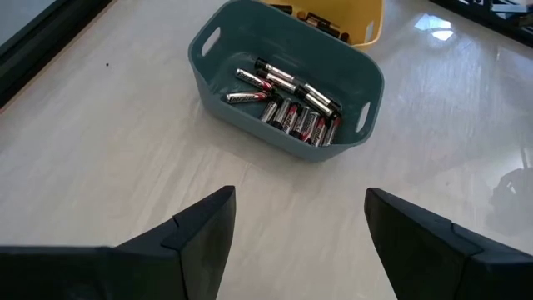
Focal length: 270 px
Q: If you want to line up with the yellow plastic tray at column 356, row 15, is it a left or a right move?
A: Right!
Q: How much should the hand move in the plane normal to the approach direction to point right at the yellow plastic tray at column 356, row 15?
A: 3.6 in to the right and 3.9 in up.
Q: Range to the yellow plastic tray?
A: Approximately 12.3 in.
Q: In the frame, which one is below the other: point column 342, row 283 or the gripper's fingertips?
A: Point column 342, row 283.
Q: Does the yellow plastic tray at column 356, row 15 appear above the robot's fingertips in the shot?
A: Yes.
